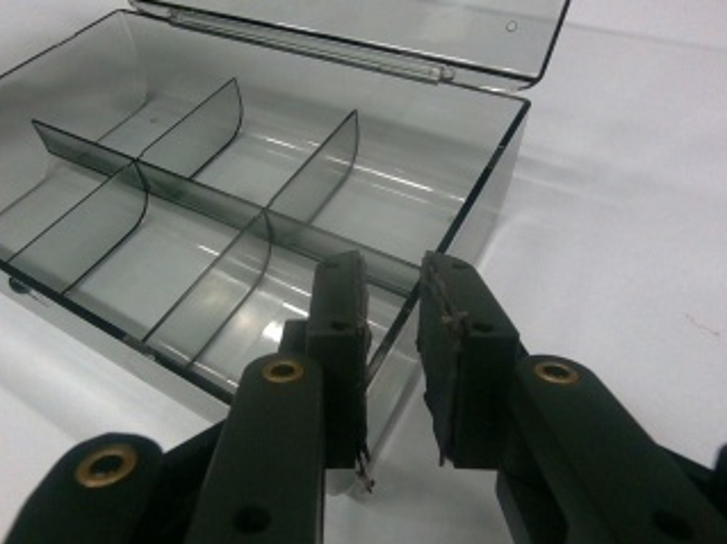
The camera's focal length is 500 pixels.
Q1. dist the point at [345, 124] to the box at [203, 228]? No need to be exact.
A1. 6 cm.

Q2. Which one is farther, camera-wise: the point at [185, 39] or the point at [523, 322]?
A2. The point at [185, 39].

Q3. Which is the closer of the two, the point at [668, 338] or the point at [345, 124]?
A3. The point at [668, 338].

Q4. Along the viewing direction, how far away is the box at [203, 228]? No need to be exact.
A4. 18 cm.

Q5. Is the point at [543, 378] nearer to the point the photo was taken from than the point at [352, 78]?
A5. Yep.

